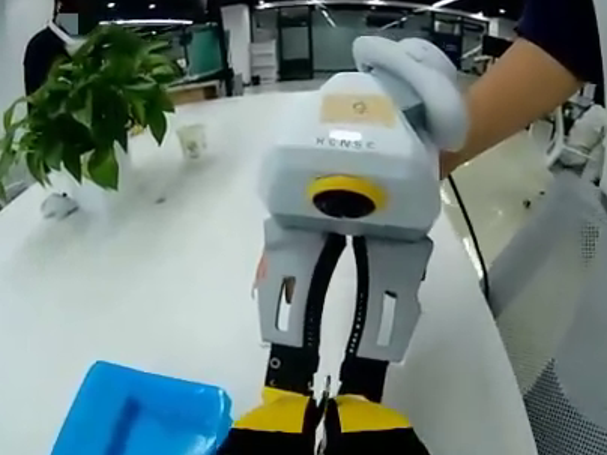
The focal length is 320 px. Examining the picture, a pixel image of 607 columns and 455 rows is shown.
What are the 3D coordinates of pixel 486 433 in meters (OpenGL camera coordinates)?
(0.140, -0.156, -0.174)

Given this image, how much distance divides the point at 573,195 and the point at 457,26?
6.307 metres

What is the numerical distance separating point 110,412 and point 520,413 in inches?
13.38

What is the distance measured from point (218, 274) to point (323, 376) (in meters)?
0.181

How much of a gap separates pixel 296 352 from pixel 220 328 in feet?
0.558

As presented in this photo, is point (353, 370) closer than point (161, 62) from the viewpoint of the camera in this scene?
Yes

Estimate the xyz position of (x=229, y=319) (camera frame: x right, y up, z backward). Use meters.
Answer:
(-0.075, -0.091, -0.302)

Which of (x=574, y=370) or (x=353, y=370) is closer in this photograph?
(x=353, y=370)

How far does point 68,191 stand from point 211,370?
1.771ft

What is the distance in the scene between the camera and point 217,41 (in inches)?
56.83

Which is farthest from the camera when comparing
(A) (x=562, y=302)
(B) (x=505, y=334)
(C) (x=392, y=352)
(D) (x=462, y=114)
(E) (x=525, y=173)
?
(E) (x=525, y=173)

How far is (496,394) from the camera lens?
0.201 meters

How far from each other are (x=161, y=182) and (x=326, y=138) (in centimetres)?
61.0

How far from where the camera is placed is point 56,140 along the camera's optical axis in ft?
1.208

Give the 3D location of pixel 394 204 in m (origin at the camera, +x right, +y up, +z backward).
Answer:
(0.033, 0.009, -0.112)

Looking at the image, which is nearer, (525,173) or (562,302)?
(562,302)

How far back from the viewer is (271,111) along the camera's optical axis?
1120 millimetres

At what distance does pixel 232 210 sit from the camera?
489 millimetres

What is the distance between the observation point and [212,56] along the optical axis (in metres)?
1.467

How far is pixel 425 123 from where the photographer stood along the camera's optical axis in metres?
0.112

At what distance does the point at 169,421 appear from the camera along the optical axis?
0.668ft

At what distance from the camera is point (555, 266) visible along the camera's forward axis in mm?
234

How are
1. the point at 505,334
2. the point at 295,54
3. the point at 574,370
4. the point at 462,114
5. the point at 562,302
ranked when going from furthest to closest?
the point at 295,54 > the point at 505,334 > the point at 562,302 > the point at 574,370 > the point at 462,114
